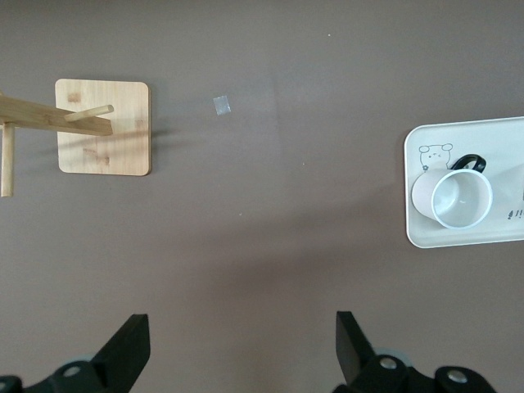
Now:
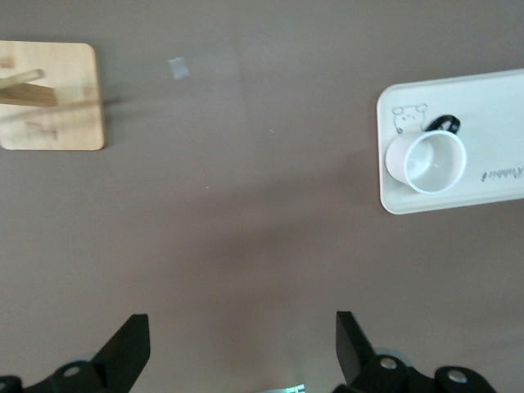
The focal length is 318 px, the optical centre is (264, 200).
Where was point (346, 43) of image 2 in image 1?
[376, 87]
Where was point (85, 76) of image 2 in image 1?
[139, 110]
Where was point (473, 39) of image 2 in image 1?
[497, 85]
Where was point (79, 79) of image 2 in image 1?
[133, 113]
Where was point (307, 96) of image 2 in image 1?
[338, 133]
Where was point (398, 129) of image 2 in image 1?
[424, 166]
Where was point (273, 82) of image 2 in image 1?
[306, 119]
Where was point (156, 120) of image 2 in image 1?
[198, 151]
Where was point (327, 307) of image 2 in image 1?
hidden
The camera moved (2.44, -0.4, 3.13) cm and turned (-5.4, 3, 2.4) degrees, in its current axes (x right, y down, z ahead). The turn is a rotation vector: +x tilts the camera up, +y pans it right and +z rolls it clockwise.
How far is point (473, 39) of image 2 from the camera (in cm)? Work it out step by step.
Match in image 1: (497, 85)
Lens distortion: small
Corrected for the turn = (497, 85) rotated by (5.4, -3, -2.4) degrees = (475, 45)
Disparity in y = 45 - 39 = 6 px, too small to triangulate
Depth ~ 50.8 cm
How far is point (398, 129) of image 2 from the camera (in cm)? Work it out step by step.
Match in image 1: (424, 166)
Lens distortion: small
Corrected for the turn = (424, 166) rotated by (5.4, -3, -2.4) degrees = (404, 130)
Disparity in x = 404 - 398 = 6 px, too small to triangulate
Depth ~ 53.5 cm
